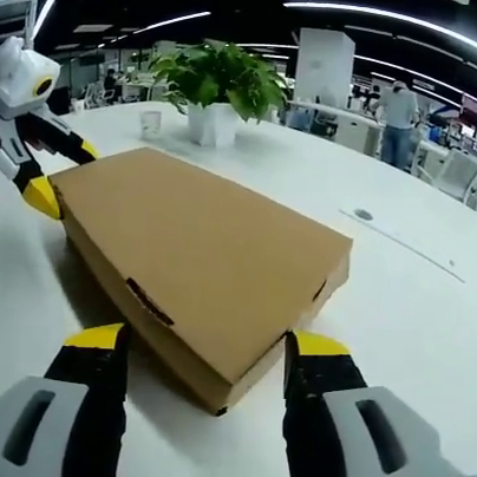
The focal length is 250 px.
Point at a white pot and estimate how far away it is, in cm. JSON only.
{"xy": [211, 122], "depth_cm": 64.3}
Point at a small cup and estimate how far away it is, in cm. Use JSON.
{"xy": [150, 122], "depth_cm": 70.8}
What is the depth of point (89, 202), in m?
0.20
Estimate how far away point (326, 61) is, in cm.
400.7
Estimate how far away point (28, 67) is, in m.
0.17
